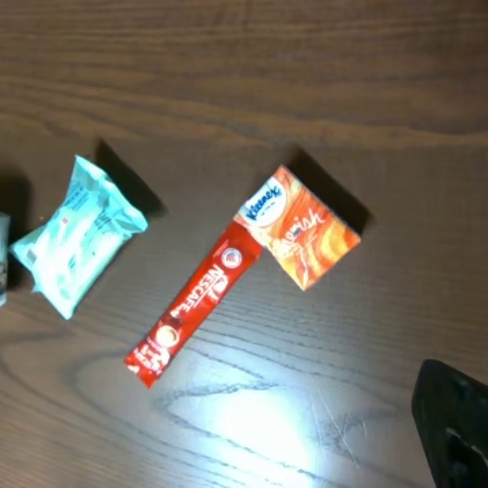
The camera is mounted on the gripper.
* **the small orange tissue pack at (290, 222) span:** 69 mm
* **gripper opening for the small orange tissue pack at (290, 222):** 47 mm
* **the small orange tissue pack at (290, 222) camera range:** 295 mm
